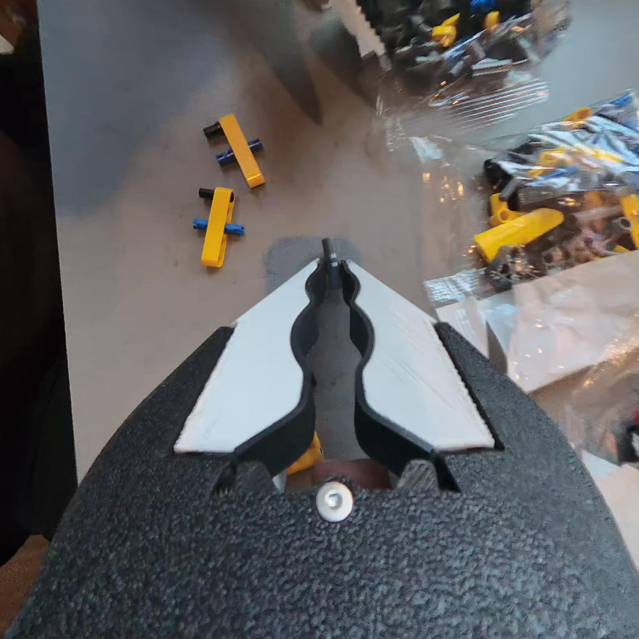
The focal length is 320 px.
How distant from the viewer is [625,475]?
11.8 cm

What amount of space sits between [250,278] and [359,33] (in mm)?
121

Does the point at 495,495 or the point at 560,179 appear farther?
the point at 560,179

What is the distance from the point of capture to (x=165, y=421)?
7.2cm

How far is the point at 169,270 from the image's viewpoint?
162 millimetres

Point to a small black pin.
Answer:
(328,251)

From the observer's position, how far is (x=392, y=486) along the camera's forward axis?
15.3 cm

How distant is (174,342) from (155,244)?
0.050 metres

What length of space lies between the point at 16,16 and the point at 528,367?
121.4 centimetres

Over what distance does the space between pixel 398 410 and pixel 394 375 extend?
1.0cm

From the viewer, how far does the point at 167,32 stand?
16.9cm

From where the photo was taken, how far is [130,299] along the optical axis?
0.530ft

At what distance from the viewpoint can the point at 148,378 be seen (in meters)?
0.159

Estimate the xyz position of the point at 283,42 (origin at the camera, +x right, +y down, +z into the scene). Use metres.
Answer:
(-0.020, -0.152, 0.166)

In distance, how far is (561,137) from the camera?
141 millimetres

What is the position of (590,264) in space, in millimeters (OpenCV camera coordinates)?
(113, -23, 126)

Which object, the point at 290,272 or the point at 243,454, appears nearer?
the point at 243,454

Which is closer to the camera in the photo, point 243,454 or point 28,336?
point 243,454
